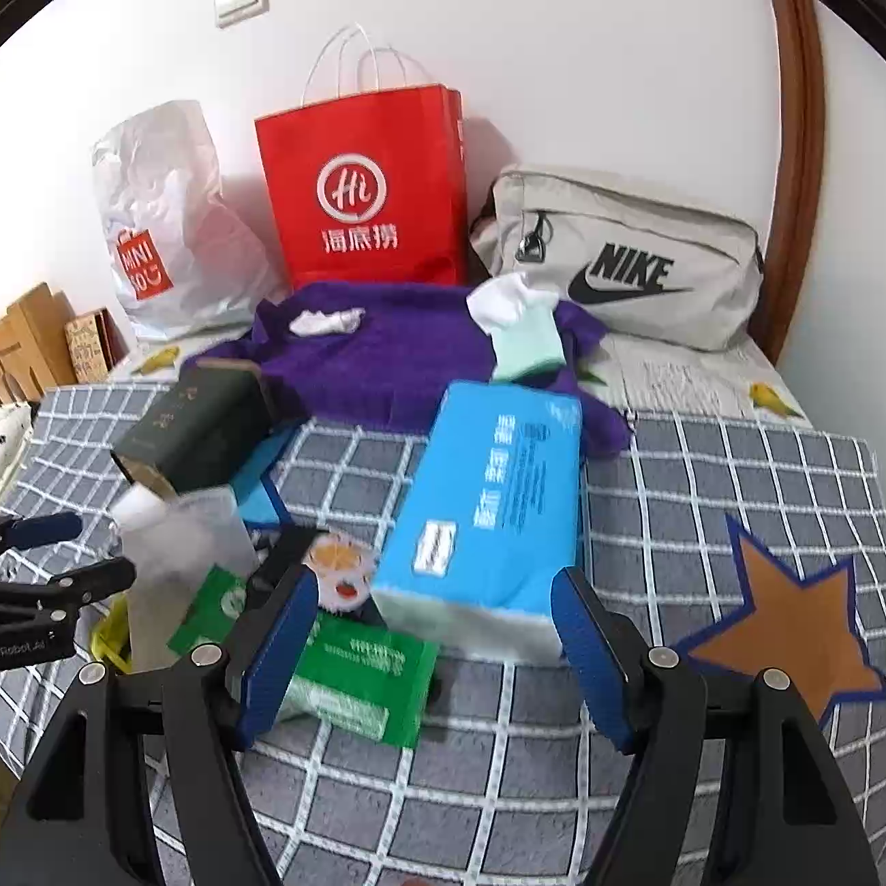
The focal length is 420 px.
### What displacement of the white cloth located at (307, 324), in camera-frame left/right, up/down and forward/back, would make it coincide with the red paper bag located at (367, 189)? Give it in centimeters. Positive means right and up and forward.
+7.0, +15.2, -5.0

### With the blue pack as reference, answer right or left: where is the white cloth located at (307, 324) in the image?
left

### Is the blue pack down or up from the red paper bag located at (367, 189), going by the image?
down

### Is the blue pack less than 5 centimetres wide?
No

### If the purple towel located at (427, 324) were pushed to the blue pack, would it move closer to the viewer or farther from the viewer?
closer

